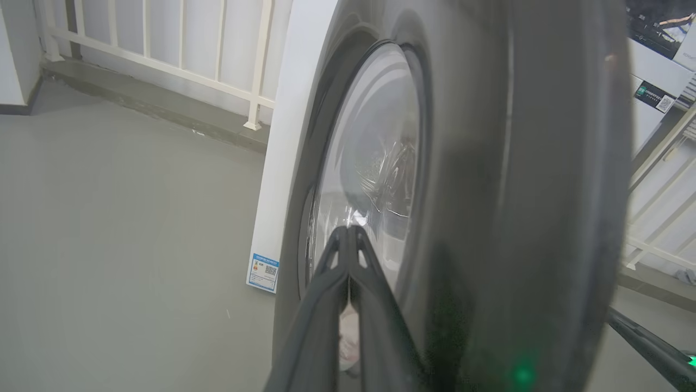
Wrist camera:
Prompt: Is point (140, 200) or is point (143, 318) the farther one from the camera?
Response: Point (140, 200)

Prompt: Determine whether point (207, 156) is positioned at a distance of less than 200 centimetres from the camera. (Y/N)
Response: Y

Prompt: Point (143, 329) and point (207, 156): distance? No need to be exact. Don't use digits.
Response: Seventy-six centimetres

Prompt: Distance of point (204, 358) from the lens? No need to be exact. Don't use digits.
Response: Fifty-five centimetres

